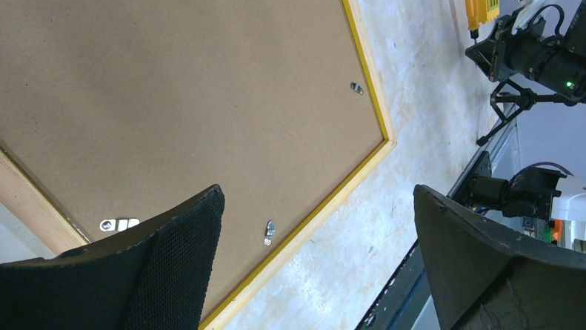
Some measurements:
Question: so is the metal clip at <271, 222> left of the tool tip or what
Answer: Yes

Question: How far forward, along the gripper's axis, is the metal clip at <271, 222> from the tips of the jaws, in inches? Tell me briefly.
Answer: Approx. 2.6 in.

